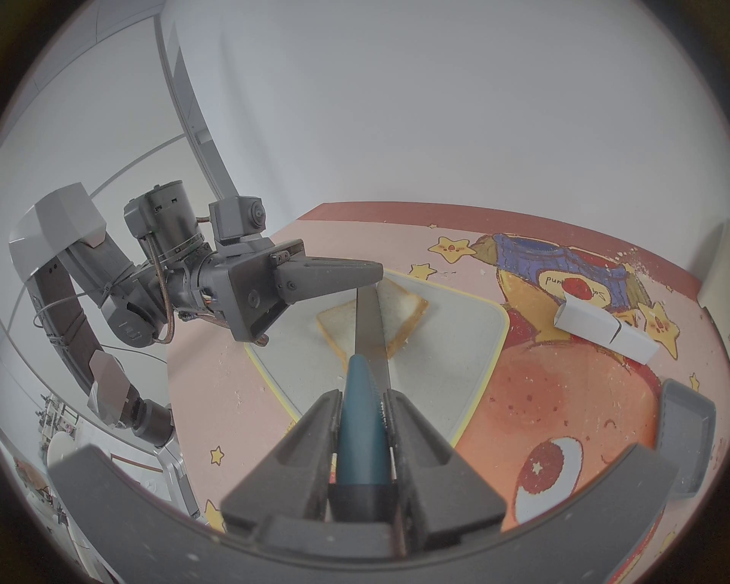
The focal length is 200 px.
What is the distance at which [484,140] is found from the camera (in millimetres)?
249

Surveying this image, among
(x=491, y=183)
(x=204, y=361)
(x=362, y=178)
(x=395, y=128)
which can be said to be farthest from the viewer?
(x=362, y=178)

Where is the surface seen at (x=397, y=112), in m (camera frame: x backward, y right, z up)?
(-0.299, 0.064, 0.354)

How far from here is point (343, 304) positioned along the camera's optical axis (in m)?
0.230

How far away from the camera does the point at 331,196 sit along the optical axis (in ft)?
1.928

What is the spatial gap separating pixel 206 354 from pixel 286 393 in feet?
0.570

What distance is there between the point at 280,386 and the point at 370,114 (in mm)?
509

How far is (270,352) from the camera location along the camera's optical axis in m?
0.206

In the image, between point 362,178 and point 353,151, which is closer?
point 353,151

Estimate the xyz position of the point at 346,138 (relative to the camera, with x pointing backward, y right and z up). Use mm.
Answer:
(-409, -48, 380)

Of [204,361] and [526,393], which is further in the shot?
[204,361]

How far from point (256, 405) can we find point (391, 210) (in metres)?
0.414

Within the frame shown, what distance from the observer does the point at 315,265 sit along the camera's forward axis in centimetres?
12.8

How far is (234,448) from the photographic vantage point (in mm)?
132

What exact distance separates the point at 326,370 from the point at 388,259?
0.567 ft

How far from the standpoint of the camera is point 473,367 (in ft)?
0.458

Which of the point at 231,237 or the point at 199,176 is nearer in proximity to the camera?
the point at 231,237

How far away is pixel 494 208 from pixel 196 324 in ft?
2.000

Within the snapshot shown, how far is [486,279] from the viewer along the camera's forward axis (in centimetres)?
20.3

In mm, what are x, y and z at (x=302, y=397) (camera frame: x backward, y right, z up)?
(-158, -57, -95)

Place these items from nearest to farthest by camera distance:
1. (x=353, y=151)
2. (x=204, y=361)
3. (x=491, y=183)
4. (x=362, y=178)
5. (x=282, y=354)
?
1. (x=282, y=354)
2. (x=204, y=361)
3. (x=491, y=183)
4. (x=353, y=151)
5. (x=362, y=178)

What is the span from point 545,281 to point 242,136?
110.2 centimetres

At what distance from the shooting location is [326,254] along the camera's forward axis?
33.7cm
